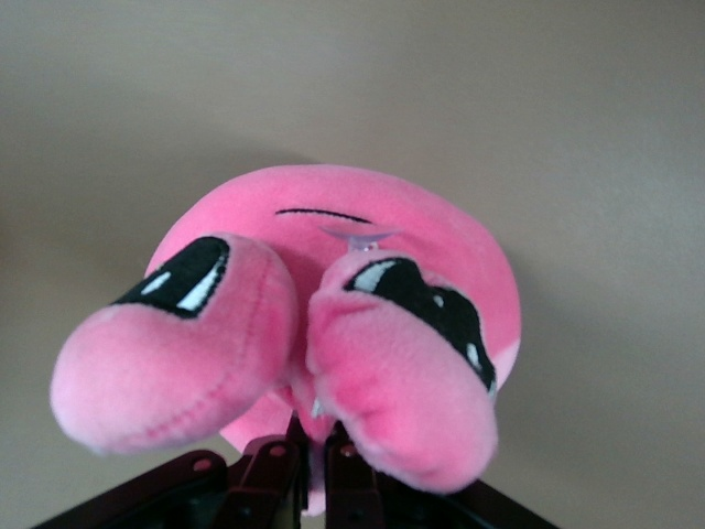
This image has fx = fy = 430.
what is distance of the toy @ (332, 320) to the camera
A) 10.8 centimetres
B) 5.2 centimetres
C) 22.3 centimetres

A

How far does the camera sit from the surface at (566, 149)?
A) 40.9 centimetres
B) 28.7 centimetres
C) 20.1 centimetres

B

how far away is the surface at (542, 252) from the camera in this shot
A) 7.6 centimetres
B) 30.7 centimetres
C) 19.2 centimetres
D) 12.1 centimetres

B

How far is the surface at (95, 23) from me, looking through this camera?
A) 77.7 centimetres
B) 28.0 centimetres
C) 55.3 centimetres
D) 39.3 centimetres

B

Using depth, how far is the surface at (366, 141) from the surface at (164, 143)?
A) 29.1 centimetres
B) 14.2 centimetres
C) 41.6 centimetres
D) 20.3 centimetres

B

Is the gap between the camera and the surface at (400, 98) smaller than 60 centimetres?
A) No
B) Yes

B

